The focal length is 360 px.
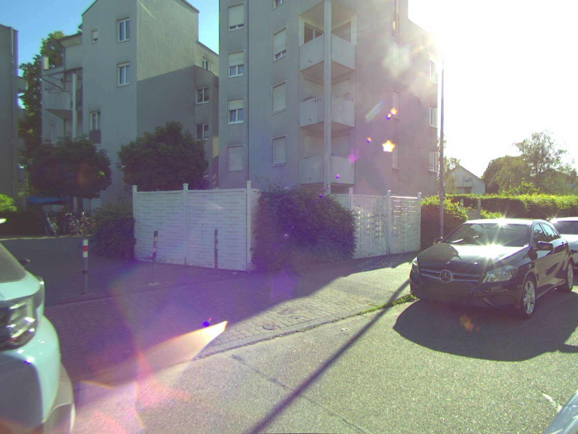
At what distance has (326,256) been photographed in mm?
9306

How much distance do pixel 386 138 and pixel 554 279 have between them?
41.5ft

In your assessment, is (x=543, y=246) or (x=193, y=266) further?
(x=193, y=266)

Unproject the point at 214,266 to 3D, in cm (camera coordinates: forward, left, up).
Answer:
(834, 172, -108)

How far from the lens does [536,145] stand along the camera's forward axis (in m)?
51.7

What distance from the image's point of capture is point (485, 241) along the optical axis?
235 inches

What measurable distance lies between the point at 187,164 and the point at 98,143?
12.4 meters

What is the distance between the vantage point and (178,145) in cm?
1549

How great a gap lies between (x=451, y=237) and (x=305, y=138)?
12284 millimetres

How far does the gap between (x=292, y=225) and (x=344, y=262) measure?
6.63 ft

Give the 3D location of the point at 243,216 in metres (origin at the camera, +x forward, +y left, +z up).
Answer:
(8.27, 1.03, 0.02)

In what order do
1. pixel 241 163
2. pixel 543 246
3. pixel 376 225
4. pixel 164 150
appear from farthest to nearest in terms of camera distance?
pixel 241 163 → pixel 164 150 → pixel 376 225 → pixel 543 246

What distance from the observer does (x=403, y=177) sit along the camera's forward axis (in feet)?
65.6

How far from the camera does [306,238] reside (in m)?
8.69

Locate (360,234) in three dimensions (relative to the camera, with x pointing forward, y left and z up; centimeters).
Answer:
(1058, -212, -49)

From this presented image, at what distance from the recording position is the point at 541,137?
51091 millimetres

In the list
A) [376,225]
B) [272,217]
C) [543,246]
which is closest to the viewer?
[543,246]

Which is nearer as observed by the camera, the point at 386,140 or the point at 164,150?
the point at 164,150

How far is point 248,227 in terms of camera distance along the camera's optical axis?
814 centimetres

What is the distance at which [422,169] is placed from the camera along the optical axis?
70.2 feet

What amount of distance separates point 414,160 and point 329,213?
44.3 feet

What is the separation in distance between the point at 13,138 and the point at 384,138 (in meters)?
33.8

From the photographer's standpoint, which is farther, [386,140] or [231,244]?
[386,140]
